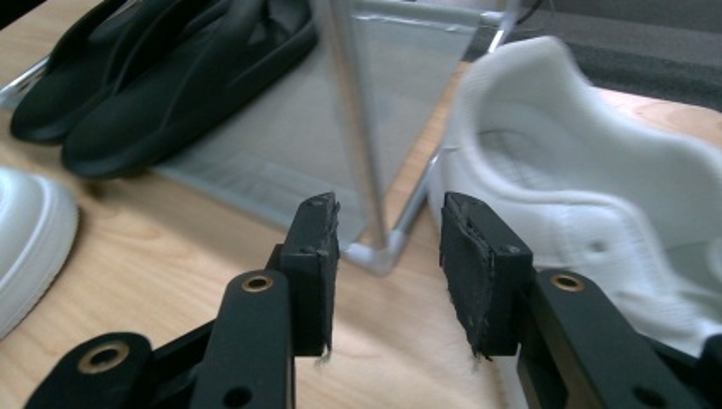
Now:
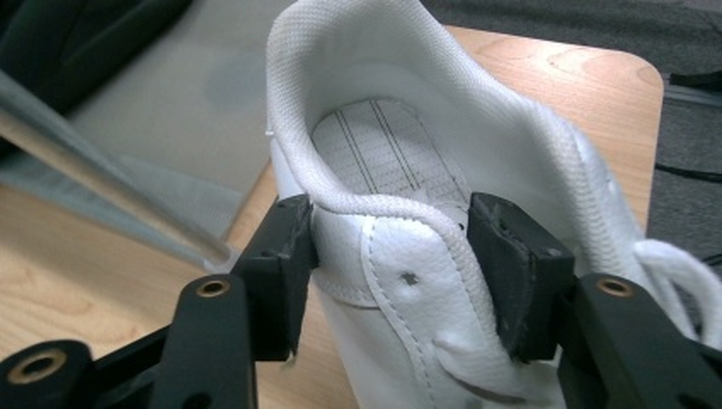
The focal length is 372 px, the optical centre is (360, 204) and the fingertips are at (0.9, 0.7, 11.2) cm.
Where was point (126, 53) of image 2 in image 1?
[268, 81]
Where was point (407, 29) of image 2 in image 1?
[557, 80]
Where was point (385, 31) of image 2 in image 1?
[536, 79]
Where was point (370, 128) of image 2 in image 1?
[499, 153]
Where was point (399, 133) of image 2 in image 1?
[521, 159]
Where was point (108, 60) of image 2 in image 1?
[255, 86]
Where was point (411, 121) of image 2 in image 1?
[530, 151]
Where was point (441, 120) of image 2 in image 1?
[562, 150]
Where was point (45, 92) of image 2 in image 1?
[208, 108]
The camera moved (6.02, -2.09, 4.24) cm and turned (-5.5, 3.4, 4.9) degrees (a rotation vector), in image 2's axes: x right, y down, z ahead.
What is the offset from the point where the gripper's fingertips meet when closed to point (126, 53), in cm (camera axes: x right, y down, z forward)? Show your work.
Match in image 1: (268, 81)
Lens distortion: small
Corrected for the turn = (268, 81) rotated by (5.5, -3.4, -4.9) degrees = (228, 47)
Disparity in x = 228 − 126 = 102 px
Pixels from centre = 228 − 360 = -132 px
Depth = (focal length × move right − pixels from centre × move ahead) ÷ disparity = (372 × 6.02 − (-132) × 4.24) ÷ 102 = (2239.44 − (-559.68)) ÷ 102 = 2799.12 ÷ 102 = 27.4 cm
Right of the camera ≈ -17.4 cm
Down from the camera ≈ -11.3 cm
From the fingertips = (right, down, depth) − fingertips = (-17.4, -11.3, 27.4) − (0.9, 0.7, 11.2) = (-18.3, -12.0, 16.2) cm
Between the fingers? no
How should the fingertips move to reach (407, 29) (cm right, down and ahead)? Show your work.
Match in image 1: (557, 80)
Lens distortion: small
Corrected for the turn = (557, 80) rotated by (5.5, -3.4, -4.9) degrees = (524, 27)
Disparity in x = 524 − 407 = 117 px
Pixels from centre = 524 − 360 = 164 px
Depth = (focal length × move right − pixels from centre × move ahead) ÷ disparity = (372 × 6.02 − 164 × 4.24) ÷ 117 = (2239.44 − 695.36) ÷ 117 = 1544.08 ÷ 117 = 13.2 cm
Right of the camera = (x − centre x) × depth ÷ focal length = (407 − 360) × 13.2 ÷ 372 = 1.7 cm
Down from the camera = (y − centre y) × depth ÷ focal length = (29 − 204) × 13.2 ÷ 372 = -6.2 cm
From the fingertips = (right, down, depth) − fingertips = (1.7, -6.2, 13.2) − (0.9, 0.7, 11.2) = (0.8, -6.9, 2.0) cm
Between the fingers? no
